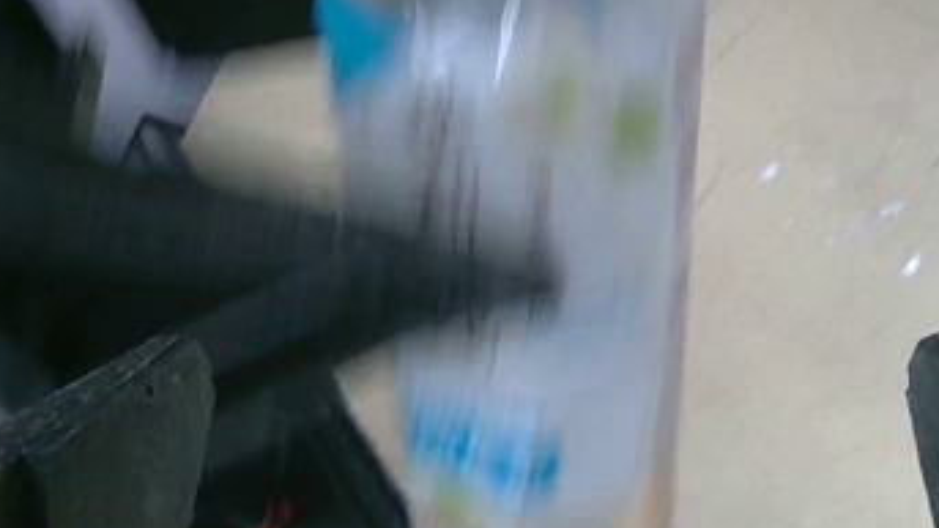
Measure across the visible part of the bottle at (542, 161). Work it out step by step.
Actual size ≈ 5.9 cm
Opposite edges: (343, 161), (691, 161)
Apparent size = 691 − 343 = 348 px
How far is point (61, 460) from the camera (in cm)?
10.5
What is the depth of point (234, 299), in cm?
17.8
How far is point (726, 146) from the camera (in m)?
0.466
